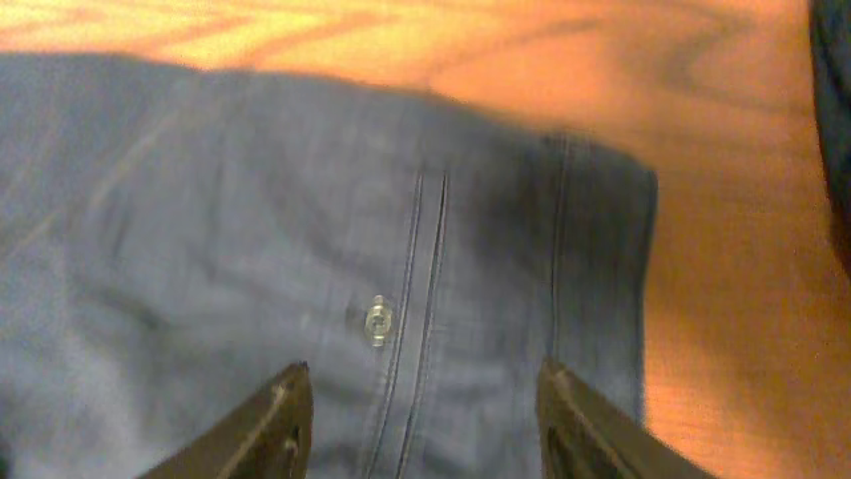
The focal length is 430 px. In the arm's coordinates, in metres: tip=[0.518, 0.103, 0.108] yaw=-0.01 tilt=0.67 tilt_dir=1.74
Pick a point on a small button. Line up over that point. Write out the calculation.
Small button: pixel (379, 314)
Where the gripper would land: (456, 364)
Gap right in the image ≈ -0.037 m
Gap up in the image ≈ 0.024 m
Image right, in the arm's axes = (cos(yaw), sin(yaw)) = (cos(-0.01), sin(-0.01)) = (1.000, -0.010)
Image up, in the arm's axes = (-sin(yaw), cos(yaw)) = (0.010, 1.000)
Move = gap right × image right + gap up × image up = -0.037 × (1.000, -0.010) + 0.024 × (0.010, 1.000) = (-0.037, 0.024) m
Target = tip + move = (0.518, 0.103) + (-0.037, 0.024) = (0.481, 0.127) m
Distance to move = √((-0.037)² + 0.024²) = 0.044 m
Lined up before moving (within 0.02 m)? 0.044 ≥ 0.02, so no
